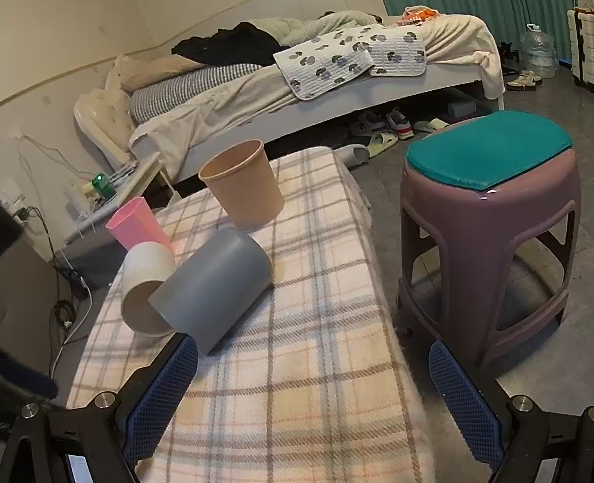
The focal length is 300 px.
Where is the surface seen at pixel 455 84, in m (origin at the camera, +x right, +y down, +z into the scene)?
(0.764, -0.787, 1.204)

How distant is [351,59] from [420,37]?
355mm

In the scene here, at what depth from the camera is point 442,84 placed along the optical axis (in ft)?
3.985

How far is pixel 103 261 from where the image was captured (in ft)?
2.771

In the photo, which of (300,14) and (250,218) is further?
(300,14)

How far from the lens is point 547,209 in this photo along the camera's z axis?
332 millimetres

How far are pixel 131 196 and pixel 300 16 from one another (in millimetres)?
2245

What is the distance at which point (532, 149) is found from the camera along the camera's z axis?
0.355m

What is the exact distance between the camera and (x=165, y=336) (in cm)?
29.5

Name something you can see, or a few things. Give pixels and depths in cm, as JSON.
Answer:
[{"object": "tan cup", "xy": [244, 189], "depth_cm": 34.6}, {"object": "teal cushion", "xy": [489, 150], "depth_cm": 39.2}]

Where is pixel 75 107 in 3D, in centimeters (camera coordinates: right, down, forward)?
(-116.8, -70.7, 115.7)

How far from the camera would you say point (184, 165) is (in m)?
1.466

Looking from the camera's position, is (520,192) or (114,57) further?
(114,57)

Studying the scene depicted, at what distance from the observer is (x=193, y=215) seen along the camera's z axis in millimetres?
490

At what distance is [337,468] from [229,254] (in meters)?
0.182

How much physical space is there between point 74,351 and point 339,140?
1.615 metres

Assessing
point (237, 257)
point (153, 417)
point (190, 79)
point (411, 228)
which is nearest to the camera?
point (153, 417)

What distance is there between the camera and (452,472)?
0.410 meters
